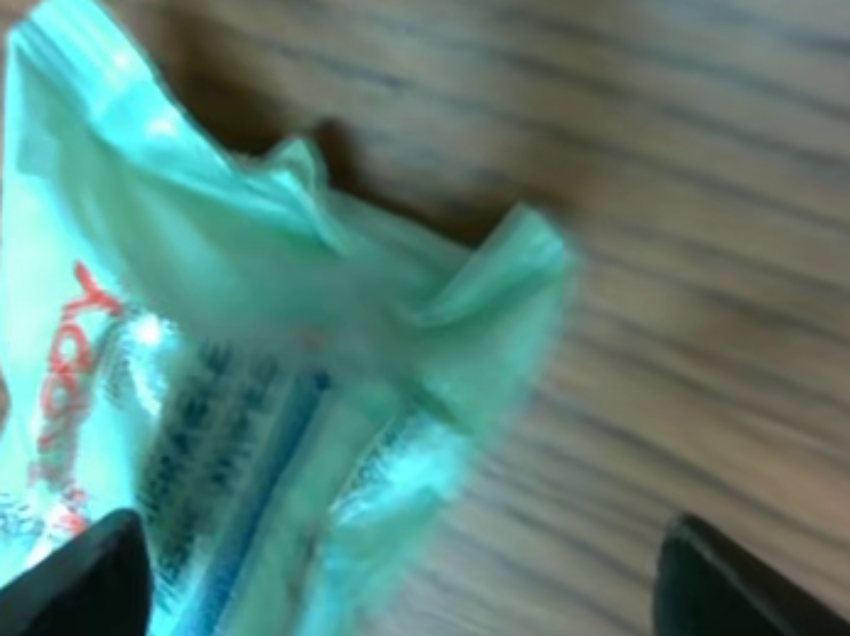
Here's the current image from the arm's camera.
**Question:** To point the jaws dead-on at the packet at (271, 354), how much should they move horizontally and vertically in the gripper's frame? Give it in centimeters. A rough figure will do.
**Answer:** Depth aside, aligning with the packet at (271, 354) needs a move of 1 cm left and 2 cm up.

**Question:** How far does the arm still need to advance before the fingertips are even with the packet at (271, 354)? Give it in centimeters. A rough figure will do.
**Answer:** For the fingertips to be even with the packet at (271, 354), the arm must advance 1 cm.

